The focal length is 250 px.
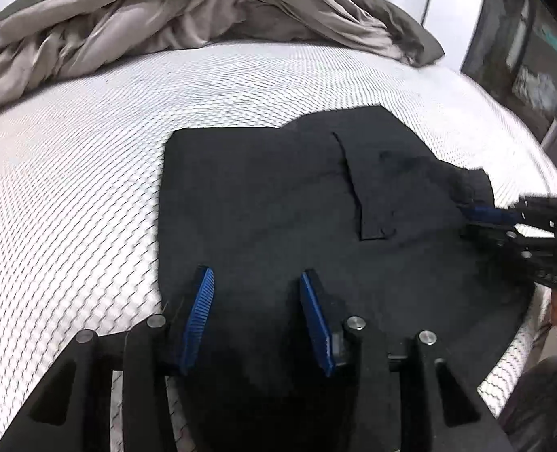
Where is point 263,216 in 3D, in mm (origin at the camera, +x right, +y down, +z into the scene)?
(-9, -6, 157)

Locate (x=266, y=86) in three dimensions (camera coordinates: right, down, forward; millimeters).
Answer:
(-15, -214, 337)

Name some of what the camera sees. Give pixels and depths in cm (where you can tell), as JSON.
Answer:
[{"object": "white mesh mattress", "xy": [59, 200]}, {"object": "crumpled grey duvet", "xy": [181, 17], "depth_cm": 37.5}]

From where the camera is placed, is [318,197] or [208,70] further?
[208,70]

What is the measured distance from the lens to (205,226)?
150 millimetres

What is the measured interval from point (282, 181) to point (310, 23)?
24.36 inches

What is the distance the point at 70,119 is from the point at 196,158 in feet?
0.860

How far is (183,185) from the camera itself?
0.167 meters

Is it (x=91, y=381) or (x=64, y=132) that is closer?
(x=91, y=381)

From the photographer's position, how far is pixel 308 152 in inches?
7.64

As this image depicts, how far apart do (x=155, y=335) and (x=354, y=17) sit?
32.82 inches

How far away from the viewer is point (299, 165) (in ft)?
0.608

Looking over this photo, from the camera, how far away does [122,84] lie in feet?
1.021

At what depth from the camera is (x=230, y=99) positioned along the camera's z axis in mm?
298

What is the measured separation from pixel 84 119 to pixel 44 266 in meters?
0.236

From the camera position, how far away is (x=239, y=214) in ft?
0.514

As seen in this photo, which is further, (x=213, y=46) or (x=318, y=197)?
(x=213, y=46)

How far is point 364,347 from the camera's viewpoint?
6.5 cm
